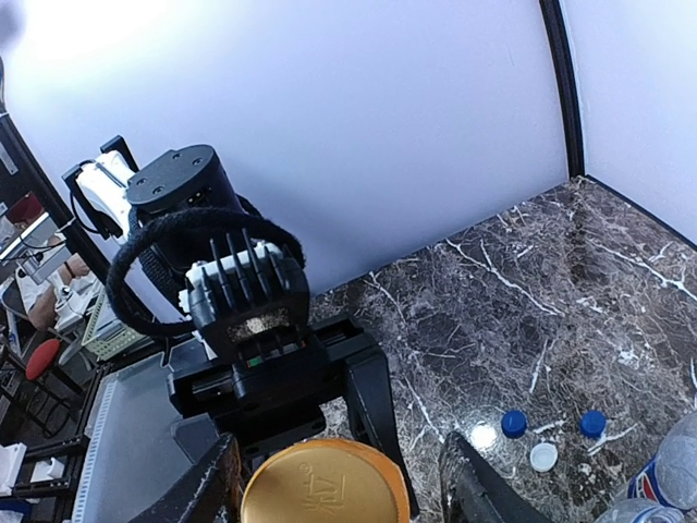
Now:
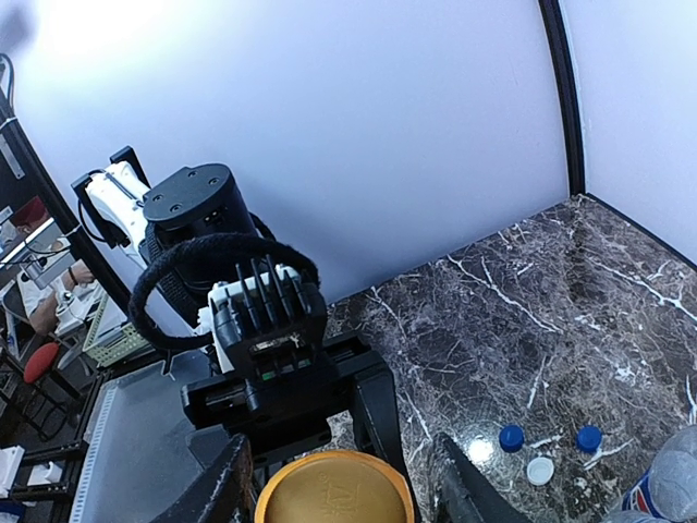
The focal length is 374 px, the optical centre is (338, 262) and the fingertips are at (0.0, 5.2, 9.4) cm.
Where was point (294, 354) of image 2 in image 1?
[278, 337]
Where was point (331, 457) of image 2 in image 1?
[317, 446]
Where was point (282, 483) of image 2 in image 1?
[262, 474]
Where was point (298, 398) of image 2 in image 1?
[287, 384]
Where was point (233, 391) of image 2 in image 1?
[221, 378]
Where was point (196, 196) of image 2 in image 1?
[179, 177]
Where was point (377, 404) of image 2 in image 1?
[370, 390]
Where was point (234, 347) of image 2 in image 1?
[209, 327]
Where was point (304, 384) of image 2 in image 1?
[292, 369]
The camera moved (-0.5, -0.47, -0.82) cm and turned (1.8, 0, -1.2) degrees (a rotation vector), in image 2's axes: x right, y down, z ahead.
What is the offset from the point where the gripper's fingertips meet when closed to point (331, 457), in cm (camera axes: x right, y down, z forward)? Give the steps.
In image 1: (317, 446)
Lens distortion: too large to triangulate
Depth ≈ 9.6 cm
Right of the camera ≈ -0.2 cm
Down from the camera ≈ 5.5 cm
Offset = (right, down, depth) − fingertips = (-0.2, 5.5, 9.6) − (0.0, 5.2, 9.4) = (-0.2, 0.3, 0.2) cm
If I closed now, would that point be between the fingertips? yes
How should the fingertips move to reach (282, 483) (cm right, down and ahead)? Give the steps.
In image 1: (262, 474)
Lens distortion: too large to triangulate
Depth ≈ 9.0 cm
Right of the camera ≈ -1.5 cm
Down from the camera ≈ 6.1 cm
Offset = (right, down, depth) − fingertips = (-1.5, 6.1, 9.0) − (0.0, 5.2, 9.4) = (-1.5, 0.9, -0.4) cm
If I closed now, would that point be between the fingertips? yes
